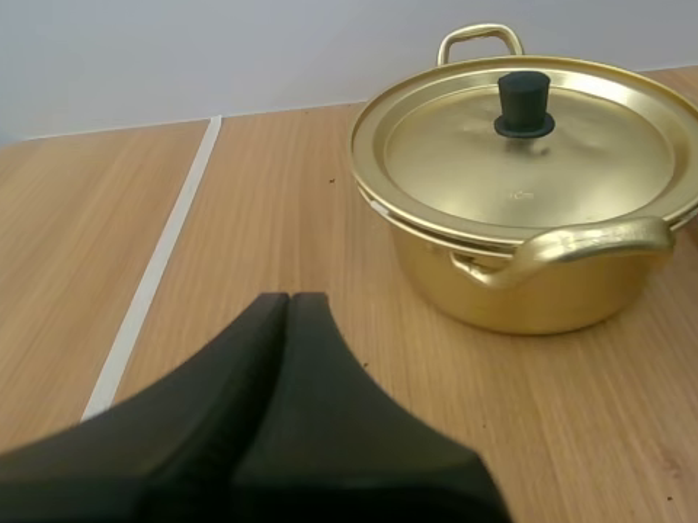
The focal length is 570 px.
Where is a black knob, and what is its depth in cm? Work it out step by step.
Pixel: (522, 106)
Edge pixels: (524, 71), (524, 138)
Size in the image = 138 - 71 = 67 px
Actual size ≈ 3.1 cm
Depth = focal length · actual size / size in the image = 570 · 3.1 / 67 = 26.4 cm
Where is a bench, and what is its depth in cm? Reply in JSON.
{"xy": [58, 246], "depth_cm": 36.9}
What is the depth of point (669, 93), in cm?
28.3
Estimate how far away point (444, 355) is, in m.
0.260
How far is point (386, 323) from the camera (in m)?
0.280
